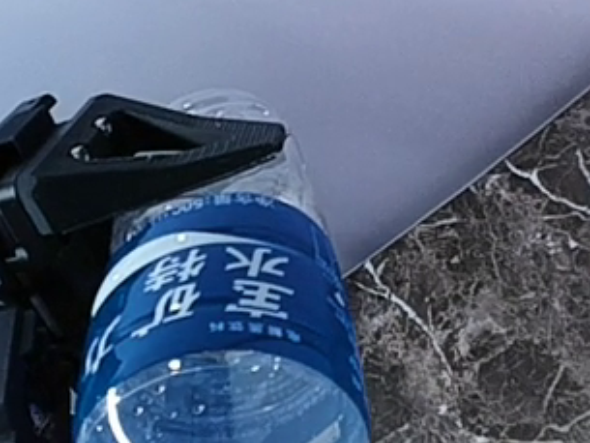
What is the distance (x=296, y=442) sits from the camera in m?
0.122

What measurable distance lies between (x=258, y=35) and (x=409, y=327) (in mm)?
269

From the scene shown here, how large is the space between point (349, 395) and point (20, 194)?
0.390ft

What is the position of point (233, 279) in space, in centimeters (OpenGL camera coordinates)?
(-1.3, -1.2, -13.6)

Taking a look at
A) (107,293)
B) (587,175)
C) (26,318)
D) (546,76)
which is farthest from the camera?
(546,76)

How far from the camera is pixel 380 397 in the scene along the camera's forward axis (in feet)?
1.686

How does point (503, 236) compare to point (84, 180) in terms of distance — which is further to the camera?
point (503, 236)

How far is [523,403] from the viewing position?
1.438ft

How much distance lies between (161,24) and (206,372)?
438mm

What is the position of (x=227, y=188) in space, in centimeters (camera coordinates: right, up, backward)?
(-2.0, 1.0, -19.6)

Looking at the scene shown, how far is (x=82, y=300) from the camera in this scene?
0.677 ft

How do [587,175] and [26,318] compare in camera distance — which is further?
[587,175]

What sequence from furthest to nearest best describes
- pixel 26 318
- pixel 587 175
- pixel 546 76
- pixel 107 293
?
pixel 546 76
pixel 587 175
pixel 26 318
pixel 107 293

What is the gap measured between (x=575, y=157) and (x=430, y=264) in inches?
6.27

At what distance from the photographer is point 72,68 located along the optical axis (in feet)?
1.664

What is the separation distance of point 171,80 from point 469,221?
0.939ft

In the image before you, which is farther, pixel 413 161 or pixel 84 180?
pixel 413 161

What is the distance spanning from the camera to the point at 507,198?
569 millimetres

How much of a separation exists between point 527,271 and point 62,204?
1.344 ft

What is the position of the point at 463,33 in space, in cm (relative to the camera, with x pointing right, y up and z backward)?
(15.7, 16.7, -57.7)

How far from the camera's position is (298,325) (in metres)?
0.131

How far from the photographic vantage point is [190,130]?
0.213 meters

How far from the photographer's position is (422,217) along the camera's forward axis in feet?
2.213
